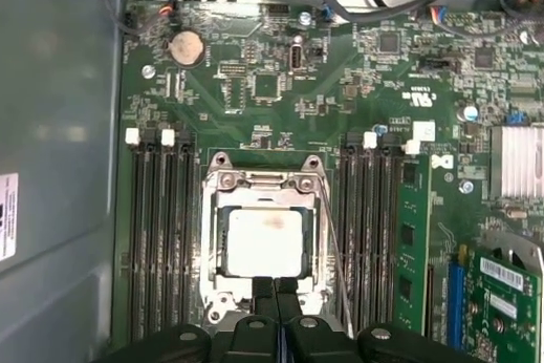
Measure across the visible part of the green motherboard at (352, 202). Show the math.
Real size ≈ 17.7 cm
Edges: (346, 319), (363, 25)
Apparent size = √((363 − 346)² + (319 − 25)²) = 294 px
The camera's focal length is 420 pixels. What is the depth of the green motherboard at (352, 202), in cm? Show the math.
Depth = focal length × real size / apparent size = 420 × 17.7 / 294 = 25.3 cm
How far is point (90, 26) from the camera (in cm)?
21.0
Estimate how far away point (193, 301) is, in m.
0.249
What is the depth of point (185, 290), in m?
0.248
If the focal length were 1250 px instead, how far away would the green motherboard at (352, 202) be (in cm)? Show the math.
Depth = focal length × real size / apparent size = 1250 × 17.7 / 294 = 75.3 cm
